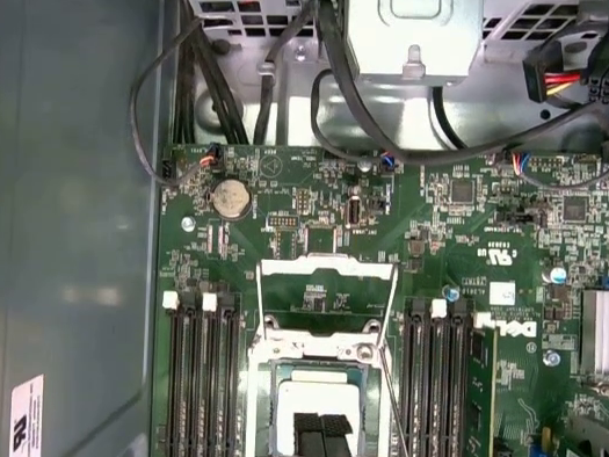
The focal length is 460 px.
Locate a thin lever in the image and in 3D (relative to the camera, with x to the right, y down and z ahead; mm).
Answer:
[393,400], at (47, 90, 240)

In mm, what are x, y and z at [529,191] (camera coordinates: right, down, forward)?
(119, -19, 247)

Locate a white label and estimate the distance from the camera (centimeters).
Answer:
[26,428], 13.7 centimeters

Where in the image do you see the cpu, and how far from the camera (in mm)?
[316,400], 235 mm

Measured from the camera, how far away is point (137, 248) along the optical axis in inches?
8.93

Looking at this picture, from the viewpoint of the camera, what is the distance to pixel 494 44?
26.0 cm

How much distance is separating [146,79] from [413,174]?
146mm

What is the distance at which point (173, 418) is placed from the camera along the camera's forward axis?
242 millimetres

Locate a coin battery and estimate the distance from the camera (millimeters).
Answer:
(229, 197), 244 millimeters

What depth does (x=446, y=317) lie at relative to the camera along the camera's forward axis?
0.236m

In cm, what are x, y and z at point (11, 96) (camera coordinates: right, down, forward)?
(-7.7, -3.5, 11.6)

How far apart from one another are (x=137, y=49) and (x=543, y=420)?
27.8cm

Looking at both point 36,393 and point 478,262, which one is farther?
point 478,262

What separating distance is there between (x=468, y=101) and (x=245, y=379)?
19.7cm

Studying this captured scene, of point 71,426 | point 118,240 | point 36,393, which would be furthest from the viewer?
point 118,240

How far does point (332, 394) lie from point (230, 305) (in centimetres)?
7.0

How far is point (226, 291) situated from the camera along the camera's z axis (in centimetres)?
24.7

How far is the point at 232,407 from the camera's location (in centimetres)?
24.2

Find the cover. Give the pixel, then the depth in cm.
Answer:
(325, 266), 24.5 cm

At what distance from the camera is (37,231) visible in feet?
0.452

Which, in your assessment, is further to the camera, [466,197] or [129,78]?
[466,197]

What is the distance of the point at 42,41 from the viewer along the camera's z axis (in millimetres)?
136
